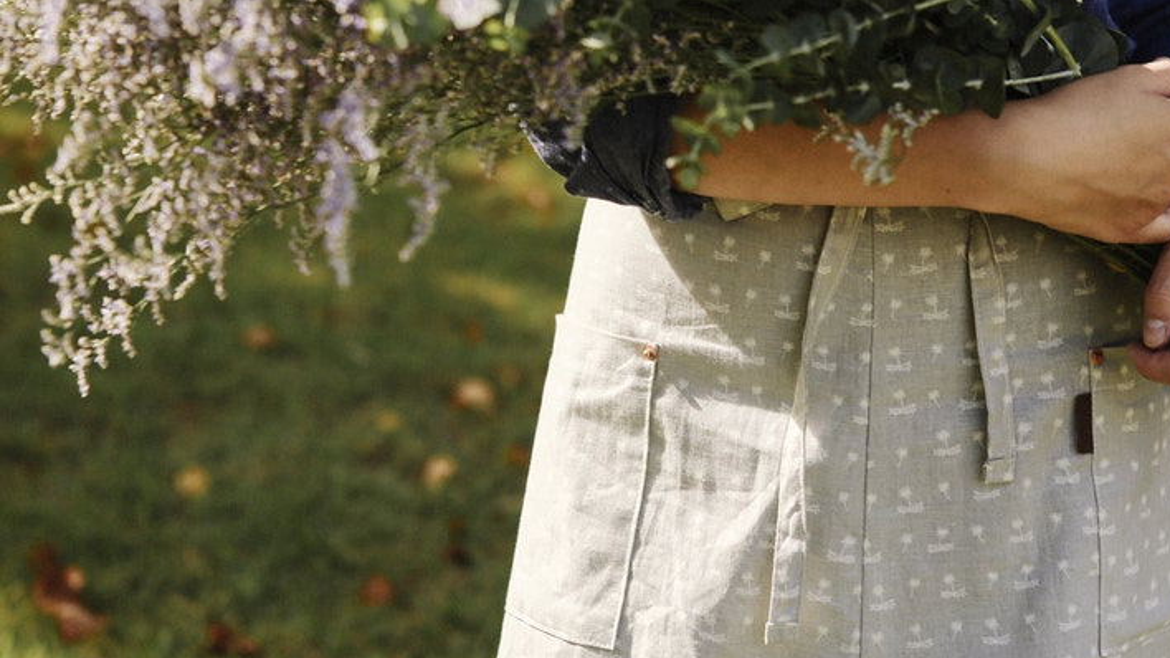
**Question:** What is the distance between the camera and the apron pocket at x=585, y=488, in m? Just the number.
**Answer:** 1.17

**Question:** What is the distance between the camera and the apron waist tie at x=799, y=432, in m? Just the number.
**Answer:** 1.11

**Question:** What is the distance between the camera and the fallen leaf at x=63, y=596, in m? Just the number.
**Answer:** 2.09

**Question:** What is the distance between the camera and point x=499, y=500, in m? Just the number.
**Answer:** 2.40

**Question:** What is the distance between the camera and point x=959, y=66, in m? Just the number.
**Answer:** 0.98

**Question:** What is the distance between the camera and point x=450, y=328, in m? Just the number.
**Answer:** 2.85

